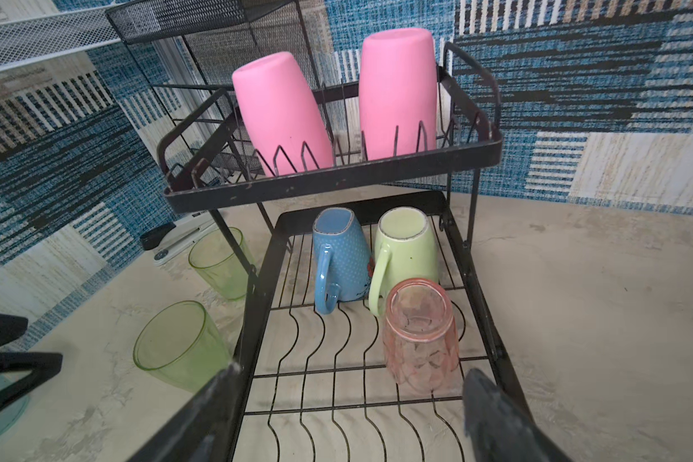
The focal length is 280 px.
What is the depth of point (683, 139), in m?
0.400
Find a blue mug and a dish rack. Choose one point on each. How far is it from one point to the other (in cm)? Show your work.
Blue mug: pixel (342, 258), depth: about 36.4 cm
Dish rack: pixel (334, 187), depth: about 21.7 cm
Offset across the image: about 6.6 cm
Depth offset = 36.4 - 21.7 = 14.7 cm
Distance = sqrt(offset across the image^2 + depth offset^2) = sqrt(6.6^2 + 14.7^2) = 16.1 cm
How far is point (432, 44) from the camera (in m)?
0.241
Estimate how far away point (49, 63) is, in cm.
51.0
